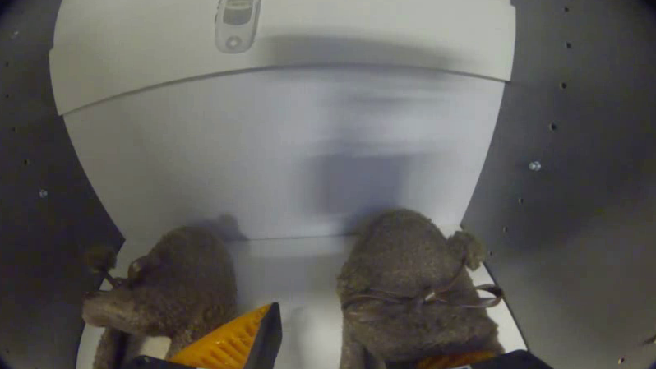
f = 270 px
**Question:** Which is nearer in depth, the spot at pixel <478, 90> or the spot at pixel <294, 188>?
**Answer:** The spot at pixel <478, 90>.

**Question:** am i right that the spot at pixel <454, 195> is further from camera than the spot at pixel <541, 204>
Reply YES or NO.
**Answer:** YES.

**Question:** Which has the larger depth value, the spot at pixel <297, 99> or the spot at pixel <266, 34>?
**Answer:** The spot at pixel <297, 99>.

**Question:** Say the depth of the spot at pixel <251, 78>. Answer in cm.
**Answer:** Approximately 14.5 cm.

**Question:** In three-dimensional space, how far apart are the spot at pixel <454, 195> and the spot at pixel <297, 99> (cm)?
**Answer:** Approximately 14.8 cm.

